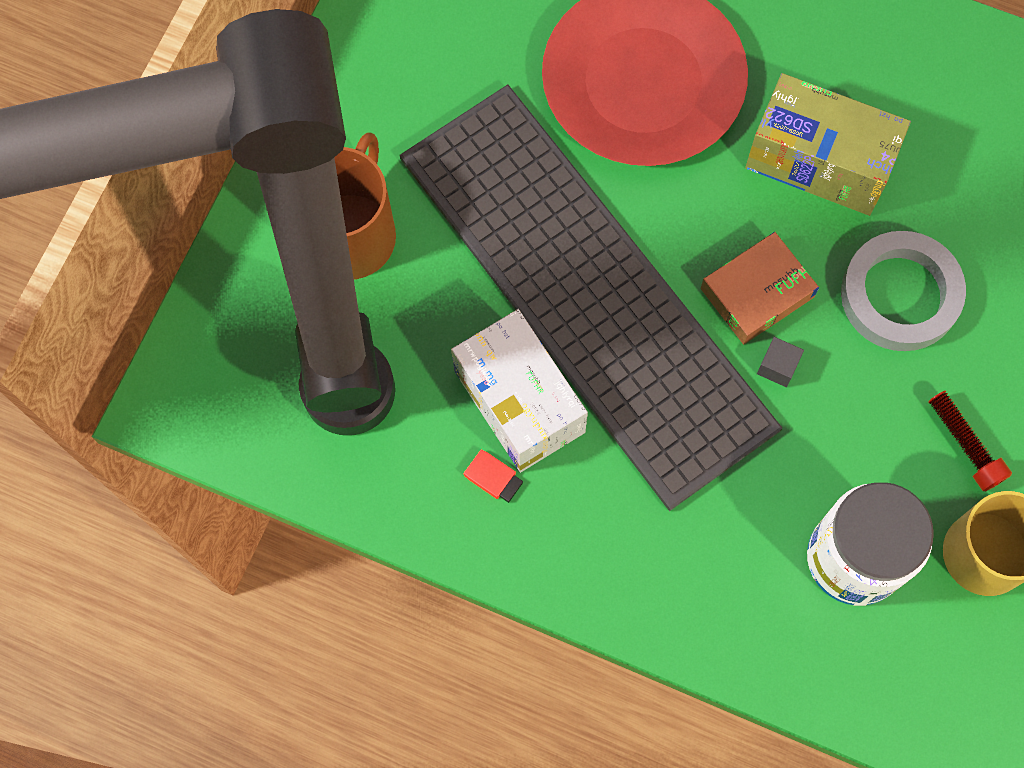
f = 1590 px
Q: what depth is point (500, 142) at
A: roughly 1.55 m
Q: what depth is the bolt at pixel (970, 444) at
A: roughly 1.45 m
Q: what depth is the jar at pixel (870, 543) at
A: roughly 1.32 m
